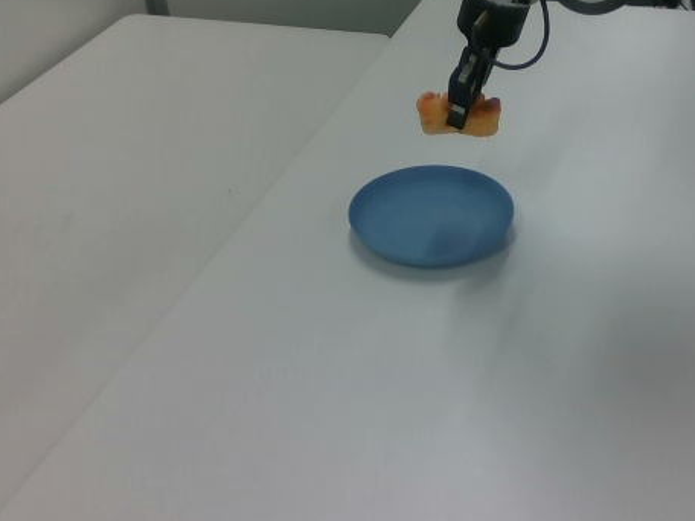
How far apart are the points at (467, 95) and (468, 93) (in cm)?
0.4
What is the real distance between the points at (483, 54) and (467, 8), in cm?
5.4
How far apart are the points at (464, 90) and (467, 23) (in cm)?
7.4
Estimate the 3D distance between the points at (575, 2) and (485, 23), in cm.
15.5
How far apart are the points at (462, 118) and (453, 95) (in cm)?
5.0
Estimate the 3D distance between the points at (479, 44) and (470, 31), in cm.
1.8
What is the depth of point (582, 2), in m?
0.88
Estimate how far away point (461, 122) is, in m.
1.14
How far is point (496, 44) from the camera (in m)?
1.04
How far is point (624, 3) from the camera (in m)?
0.89
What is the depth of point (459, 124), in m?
1.14
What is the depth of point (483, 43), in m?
1.04
